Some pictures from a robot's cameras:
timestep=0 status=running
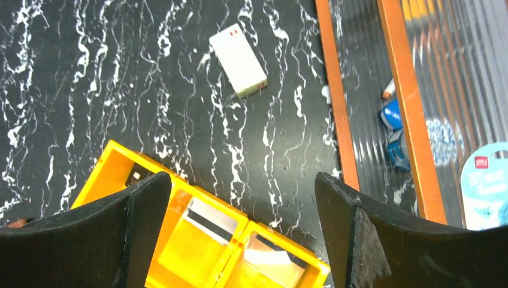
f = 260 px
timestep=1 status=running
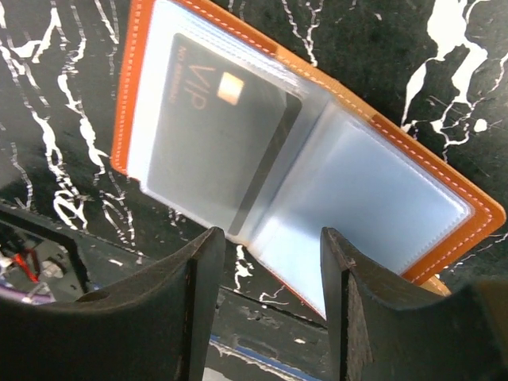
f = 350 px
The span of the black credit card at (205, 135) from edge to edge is 5.3 cm.
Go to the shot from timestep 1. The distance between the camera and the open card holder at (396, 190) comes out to 12.3 cm.
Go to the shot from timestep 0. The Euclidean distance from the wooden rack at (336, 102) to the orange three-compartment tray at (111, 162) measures 36.2 cm.
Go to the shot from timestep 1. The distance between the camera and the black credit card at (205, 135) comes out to 14.6 cm.
